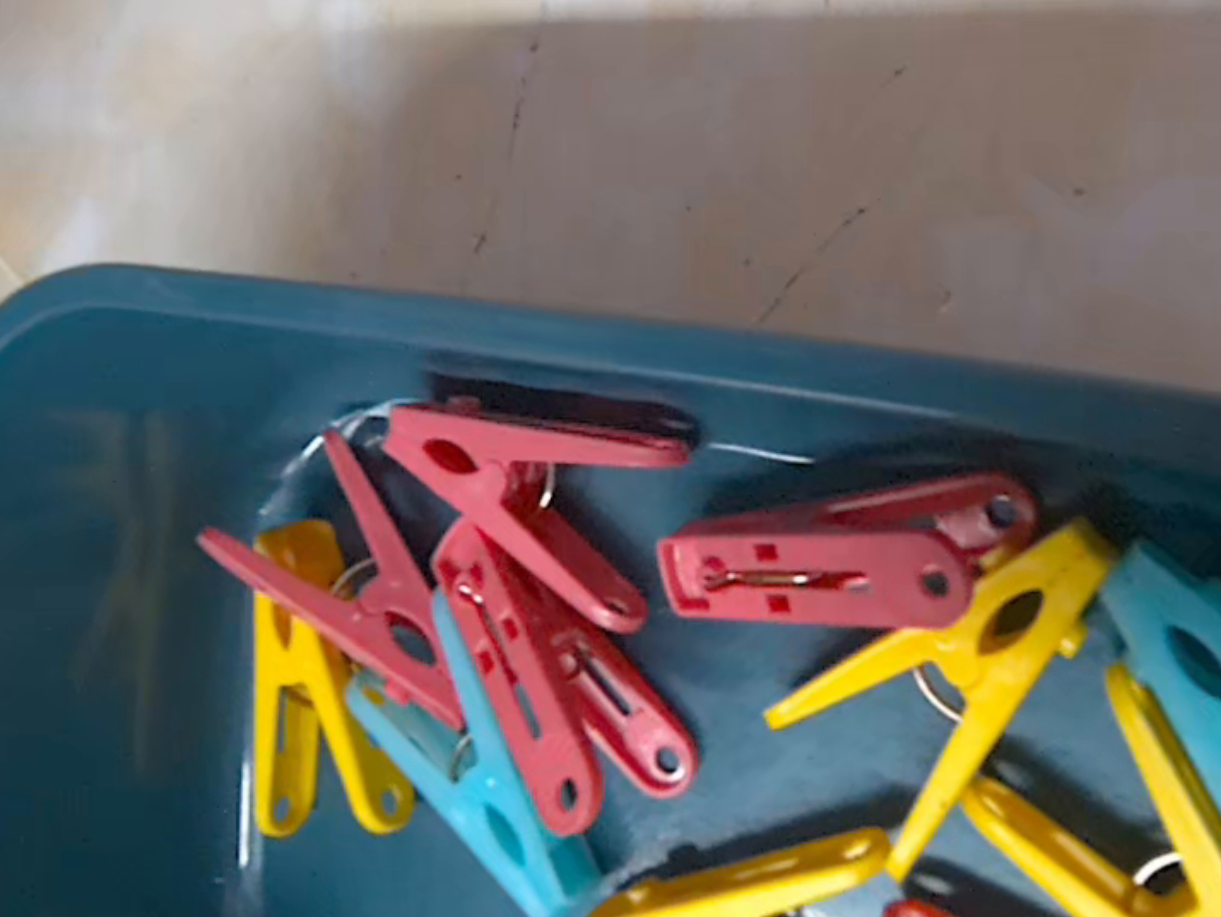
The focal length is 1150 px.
range to the red clothespin located at (879, 556) = 6.4 in.
longest side of the red clothespin located at (879, 556) = 2.2 in.
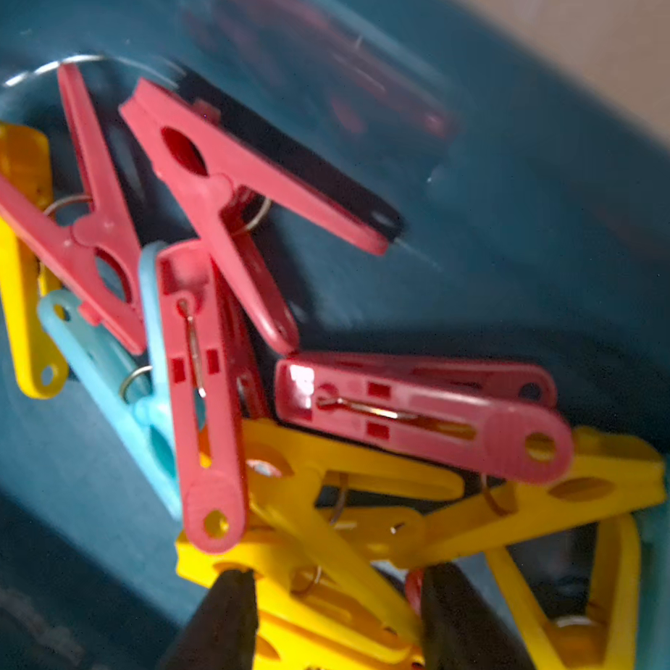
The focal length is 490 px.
range to the yellow A-shaped plastic clothespin located at (581, 654) = 4.0 in.
